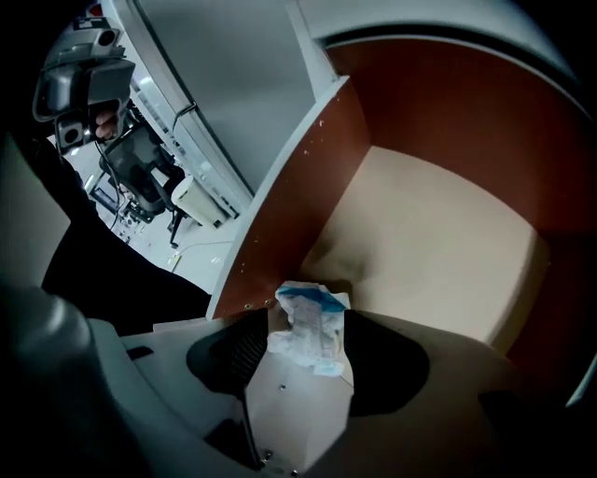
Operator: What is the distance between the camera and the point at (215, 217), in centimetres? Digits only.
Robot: 111.2
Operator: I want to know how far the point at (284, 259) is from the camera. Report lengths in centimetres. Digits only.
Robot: 17.3
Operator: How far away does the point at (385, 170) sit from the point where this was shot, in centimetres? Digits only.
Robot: 16.9
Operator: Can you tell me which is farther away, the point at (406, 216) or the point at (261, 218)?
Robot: point at (406, 216)
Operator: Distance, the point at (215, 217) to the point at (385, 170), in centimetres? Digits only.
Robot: 128.2
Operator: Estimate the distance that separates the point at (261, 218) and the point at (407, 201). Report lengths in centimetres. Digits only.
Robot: 17.8
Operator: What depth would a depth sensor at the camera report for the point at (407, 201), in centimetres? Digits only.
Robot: 15.4
